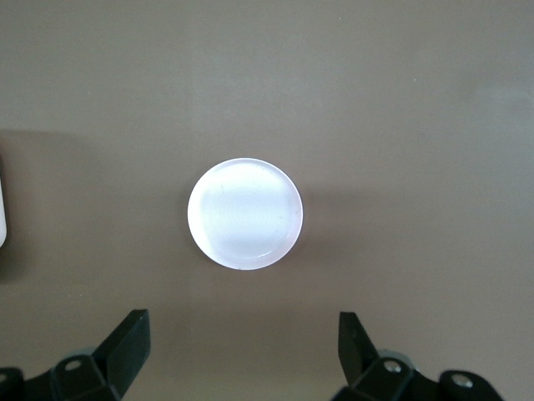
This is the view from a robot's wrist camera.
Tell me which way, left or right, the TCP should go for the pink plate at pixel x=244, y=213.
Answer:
left
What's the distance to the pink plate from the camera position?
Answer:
about 0.537 m
